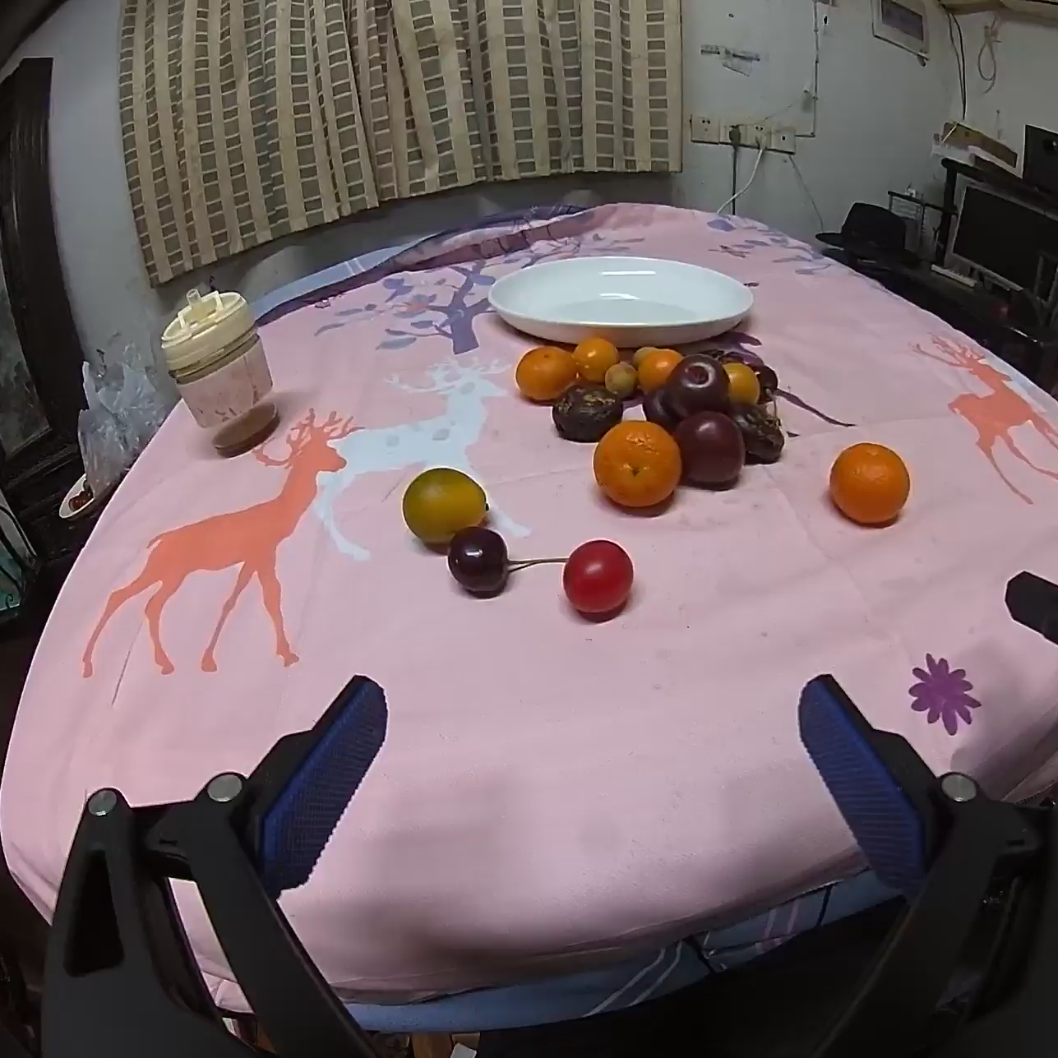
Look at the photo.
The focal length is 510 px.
Between the yellow-green round fruit seen at column 445, row 502 and the white plate seen at column 632, row 302, the object deeper in the scene is the white plate.
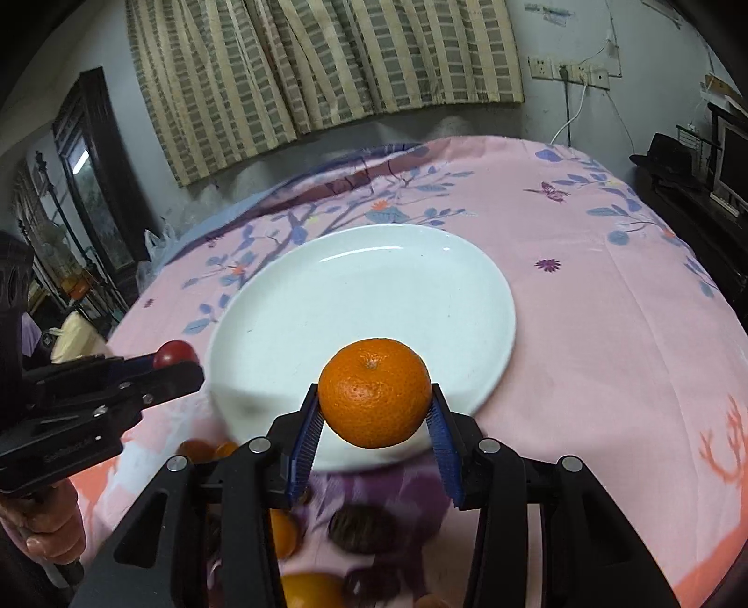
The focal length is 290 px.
Between the orange seen at column 375, row 387 and the white plate, the object deeper in the scene is the white plate.
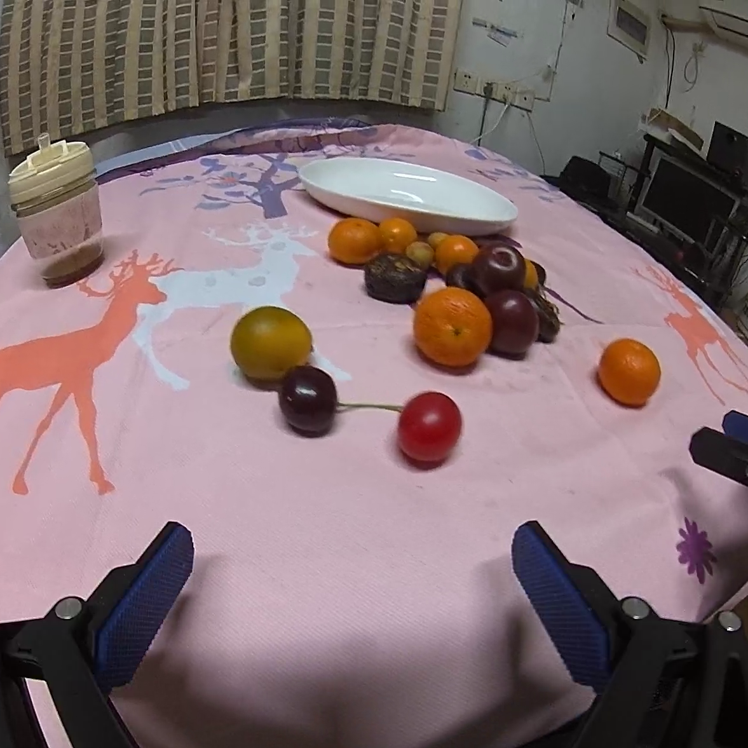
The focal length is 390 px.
Between the white plate seen at column 376, row 190 and the small red tomato, the object deeper in the scene is the white plate.
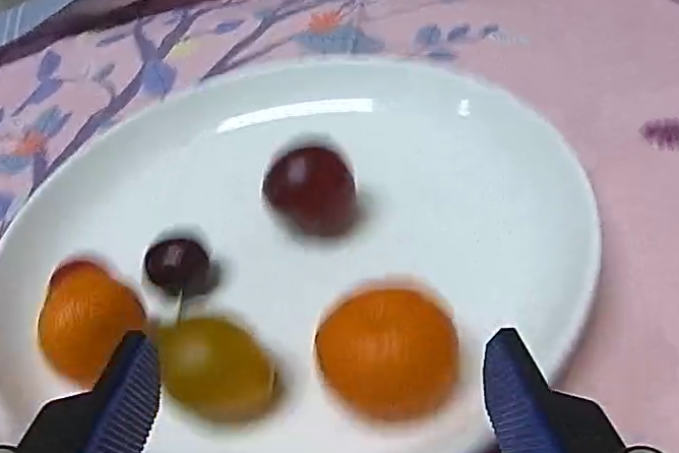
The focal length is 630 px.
Between the white oval plate and the orange seen at column 384, row 349, the object deeper in the scene is the white oval plate.
